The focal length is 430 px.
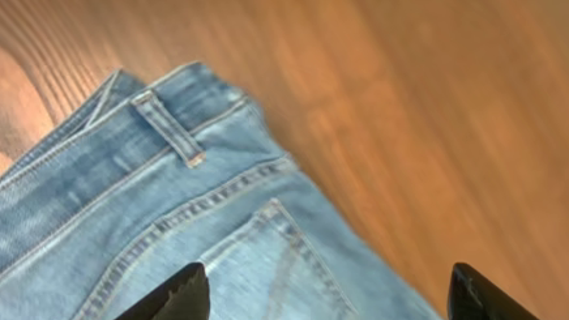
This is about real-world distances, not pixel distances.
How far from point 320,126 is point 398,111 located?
0.088m

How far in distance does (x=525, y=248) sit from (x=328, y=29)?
31.0 cm

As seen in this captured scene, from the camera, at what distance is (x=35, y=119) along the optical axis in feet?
0.938

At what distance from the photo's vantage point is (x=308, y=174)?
0.351m

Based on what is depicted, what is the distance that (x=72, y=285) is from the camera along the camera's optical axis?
27.9 centimetres

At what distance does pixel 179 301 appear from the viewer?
8.2cm

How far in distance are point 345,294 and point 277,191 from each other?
10.0 centimetres

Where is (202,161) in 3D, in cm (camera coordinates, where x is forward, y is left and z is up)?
(32.1, 5.9, 0.0)

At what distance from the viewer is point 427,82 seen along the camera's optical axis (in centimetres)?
41.7

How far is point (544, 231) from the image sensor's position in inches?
17.66

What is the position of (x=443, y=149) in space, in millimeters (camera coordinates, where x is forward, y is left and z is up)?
(411, -159, 10)

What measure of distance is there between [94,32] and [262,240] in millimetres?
192

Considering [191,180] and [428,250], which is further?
[428,250]

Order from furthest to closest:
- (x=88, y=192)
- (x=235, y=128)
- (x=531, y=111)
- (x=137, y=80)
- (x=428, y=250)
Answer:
(x=531, y=111), (x=428, y=250), (x=235, y=128), (x=137, y=80), (x=88, y=192)

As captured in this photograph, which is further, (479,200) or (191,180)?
(479,200)

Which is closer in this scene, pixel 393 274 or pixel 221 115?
pixel 221 115

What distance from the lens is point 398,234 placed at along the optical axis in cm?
37.4

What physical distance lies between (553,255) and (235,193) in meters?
0.368

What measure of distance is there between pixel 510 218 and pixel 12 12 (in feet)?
1.540

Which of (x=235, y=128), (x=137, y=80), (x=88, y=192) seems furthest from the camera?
(x=235, y=128)

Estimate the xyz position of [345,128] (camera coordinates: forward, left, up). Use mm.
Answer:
(371, -54, 28)

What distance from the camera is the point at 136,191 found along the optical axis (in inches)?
11.85

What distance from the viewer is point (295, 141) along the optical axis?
13.82 inches
